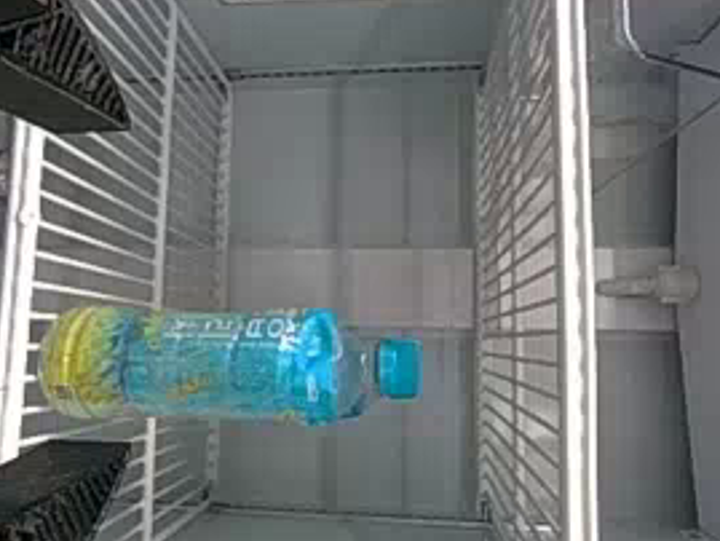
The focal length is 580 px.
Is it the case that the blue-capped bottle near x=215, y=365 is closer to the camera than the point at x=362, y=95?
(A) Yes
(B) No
A
